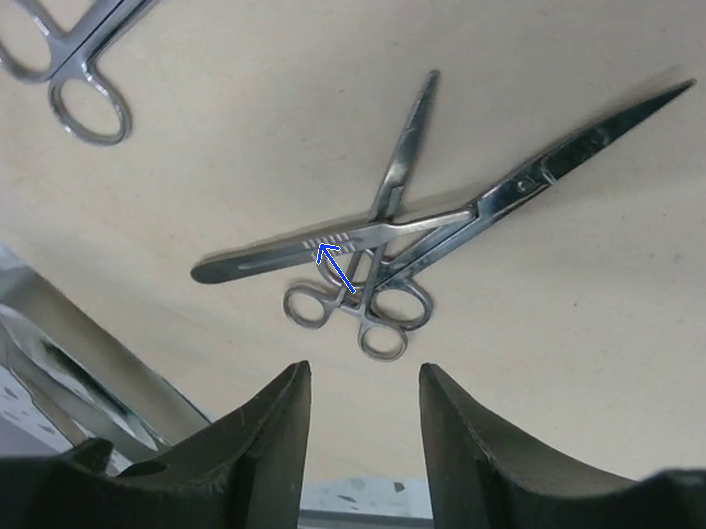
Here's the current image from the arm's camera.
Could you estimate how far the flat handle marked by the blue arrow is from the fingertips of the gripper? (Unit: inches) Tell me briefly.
Around 2.5 inches to the flat handle marked by the blue arrow.
